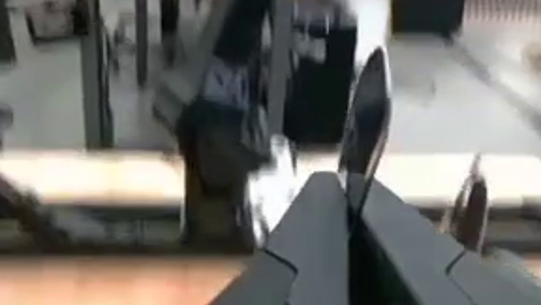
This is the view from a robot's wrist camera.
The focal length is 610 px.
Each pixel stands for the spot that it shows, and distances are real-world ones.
Between point (21,119) and point (487,151), how far is it? A rough figure will do.
Approximately 2.0 meters
Tell me: point (231,55) or point (21,119), which is nearer the camera?
Point (231,55)
Depth check: which is nearer the camera, point (53,134) or point (419,100)?
Point (53,134)
Where along the depth axis is point (487,151), counting from the camera? A rough figure will do.
Approximately 2.7 meters
0.24 meters — is point (2,238) closer than that to the camera? True or false?
False
I'm wondering how far point (406,48) is from point (53,134). A rough figure will do.
Approximately 2.3 meters
